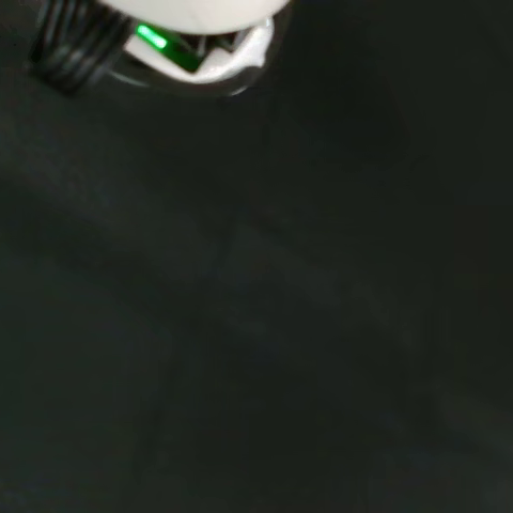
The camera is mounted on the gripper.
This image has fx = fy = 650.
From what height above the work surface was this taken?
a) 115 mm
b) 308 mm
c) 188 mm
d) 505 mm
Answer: b)
